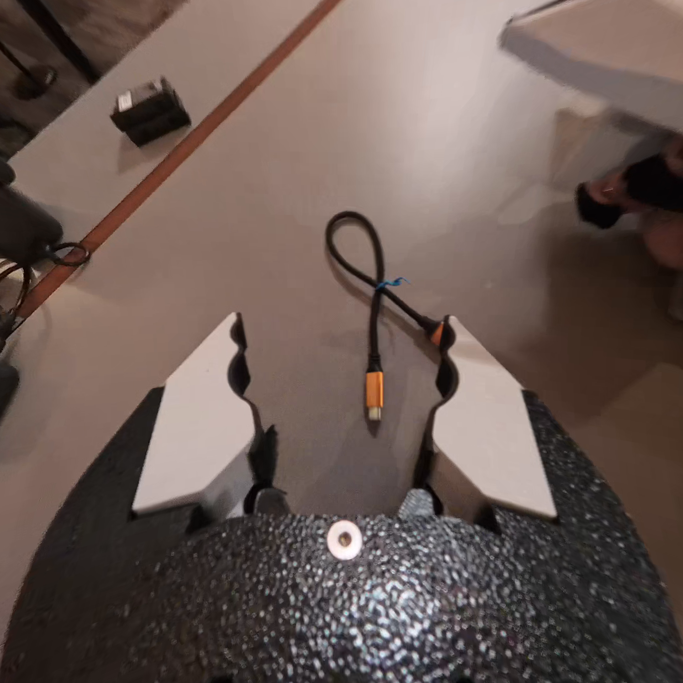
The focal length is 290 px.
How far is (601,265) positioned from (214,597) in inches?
9.69

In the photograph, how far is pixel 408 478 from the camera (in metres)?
0.160

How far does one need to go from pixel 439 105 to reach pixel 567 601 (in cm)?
30.9

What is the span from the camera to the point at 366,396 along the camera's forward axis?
177 millimetres

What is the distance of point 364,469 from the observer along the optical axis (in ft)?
0.541

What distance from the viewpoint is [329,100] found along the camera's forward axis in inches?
10.11

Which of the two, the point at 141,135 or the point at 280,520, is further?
the point at 141,135

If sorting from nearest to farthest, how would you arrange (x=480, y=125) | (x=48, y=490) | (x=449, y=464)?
(x=449, y=464), (x=48, y=490), (x=480, y=125)

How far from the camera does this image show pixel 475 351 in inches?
4.09

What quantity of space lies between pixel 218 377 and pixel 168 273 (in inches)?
6.98

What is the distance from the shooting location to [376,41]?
0.271 m

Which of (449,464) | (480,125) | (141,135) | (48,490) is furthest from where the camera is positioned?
(141,135)

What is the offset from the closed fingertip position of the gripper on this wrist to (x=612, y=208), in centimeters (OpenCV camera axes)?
(14.7, -5.7, 0.4)

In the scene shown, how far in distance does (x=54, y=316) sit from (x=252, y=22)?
35.6 cm

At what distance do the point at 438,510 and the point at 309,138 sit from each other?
28.3cm

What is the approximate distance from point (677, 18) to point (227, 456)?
0.143 metres

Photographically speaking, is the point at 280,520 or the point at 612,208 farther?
the point at 612,208

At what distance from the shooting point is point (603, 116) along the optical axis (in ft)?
0.695

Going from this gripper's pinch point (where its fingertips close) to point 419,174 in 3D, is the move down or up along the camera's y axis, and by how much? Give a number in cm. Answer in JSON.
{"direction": "up", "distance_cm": 11.4}

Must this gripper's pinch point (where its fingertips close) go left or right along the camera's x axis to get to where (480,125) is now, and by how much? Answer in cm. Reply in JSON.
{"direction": "right", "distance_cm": 10.9}

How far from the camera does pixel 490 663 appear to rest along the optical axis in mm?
38

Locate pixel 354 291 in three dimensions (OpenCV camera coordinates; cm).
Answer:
(0.9, -3.5, 19.9)

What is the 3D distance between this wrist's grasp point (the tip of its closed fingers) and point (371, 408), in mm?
59

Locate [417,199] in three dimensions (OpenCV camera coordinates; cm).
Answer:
(5.7, -10.6, 21.4)

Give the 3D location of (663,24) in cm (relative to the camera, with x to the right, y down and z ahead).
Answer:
(7.4, -7.3, 6.6)

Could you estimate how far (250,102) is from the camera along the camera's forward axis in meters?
0.269

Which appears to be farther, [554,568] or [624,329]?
[624,329]
